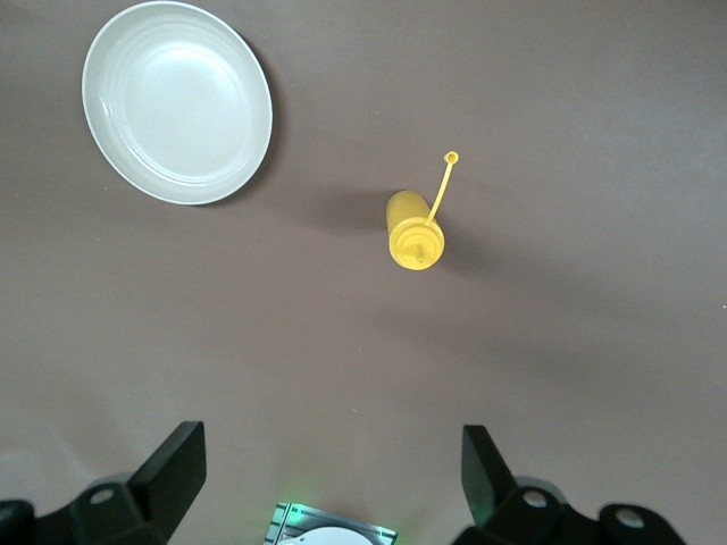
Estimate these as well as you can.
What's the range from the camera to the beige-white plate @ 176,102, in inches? Roughly 19 in from the viewpoint.
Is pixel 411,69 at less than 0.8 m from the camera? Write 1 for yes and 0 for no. 1
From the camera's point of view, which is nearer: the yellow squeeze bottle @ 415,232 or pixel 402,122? The nearer one is the yellow squeeze bottle @ 415,232.
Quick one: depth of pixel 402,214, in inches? Its depth is about 16 in.
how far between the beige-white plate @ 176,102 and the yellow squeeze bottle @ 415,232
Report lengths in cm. Somewhere around 31 cm.
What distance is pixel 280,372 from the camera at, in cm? Roughly 59 cm.
